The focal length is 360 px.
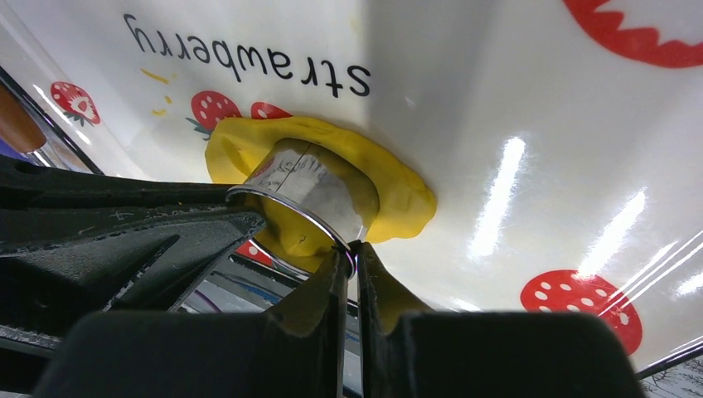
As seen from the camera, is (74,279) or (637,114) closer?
(637,114)

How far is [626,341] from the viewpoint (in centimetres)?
15.7

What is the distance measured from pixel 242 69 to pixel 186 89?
43 mm

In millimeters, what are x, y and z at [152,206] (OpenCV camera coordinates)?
(-79, 1, 139)

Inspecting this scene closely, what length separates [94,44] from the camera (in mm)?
165

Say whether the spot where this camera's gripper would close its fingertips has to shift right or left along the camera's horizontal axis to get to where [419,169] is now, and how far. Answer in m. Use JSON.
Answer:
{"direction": "right", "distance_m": 0.025}

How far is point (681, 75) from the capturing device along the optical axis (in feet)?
0.248

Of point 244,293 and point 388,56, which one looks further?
point 244,293

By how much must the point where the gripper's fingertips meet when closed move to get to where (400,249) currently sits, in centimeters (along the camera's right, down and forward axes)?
(2.4, 0.6, 3.5)

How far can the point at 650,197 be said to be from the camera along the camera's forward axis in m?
0.100

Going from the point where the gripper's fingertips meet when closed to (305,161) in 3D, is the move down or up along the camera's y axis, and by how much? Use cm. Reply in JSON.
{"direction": "up", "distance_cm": 3.5}

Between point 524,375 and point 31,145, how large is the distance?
382 mm

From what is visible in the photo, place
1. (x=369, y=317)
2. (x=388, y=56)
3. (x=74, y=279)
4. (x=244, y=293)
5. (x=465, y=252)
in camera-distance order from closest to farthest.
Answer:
1. (x=369, y=317)
2. (x=388, y=56)
3. (x=74, y=279)
4. (x=465, y=252)
5. (x=244, y=293)

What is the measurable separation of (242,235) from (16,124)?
252 millimetres

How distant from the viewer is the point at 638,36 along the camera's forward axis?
0.074 metres

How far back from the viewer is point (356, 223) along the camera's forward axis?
0.141 meters

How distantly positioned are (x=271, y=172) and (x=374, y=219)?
0.048m

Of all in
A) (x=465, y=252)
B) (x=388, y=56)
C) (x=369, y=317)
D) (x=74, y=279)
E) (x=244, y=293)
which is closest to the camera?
(x=369, y=317)

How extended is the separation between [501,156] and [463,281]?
0.088 meters

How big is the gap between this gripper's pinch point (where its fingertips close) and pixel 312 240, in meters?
0.022

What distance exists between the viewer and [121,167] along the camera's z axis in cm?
27.8

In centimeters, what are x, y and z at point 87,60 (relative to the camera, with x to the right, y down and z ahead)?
(-13.4, -7.2, 17.8)

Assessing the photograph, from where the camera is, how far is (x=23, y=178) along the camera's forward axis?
0.121m

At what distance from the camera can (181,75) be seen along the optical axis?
0.503 feet

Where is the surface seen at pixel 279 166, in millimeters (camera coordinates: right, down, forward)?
(-29, -14, 139)

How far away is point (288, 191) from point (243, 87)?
0.156ft
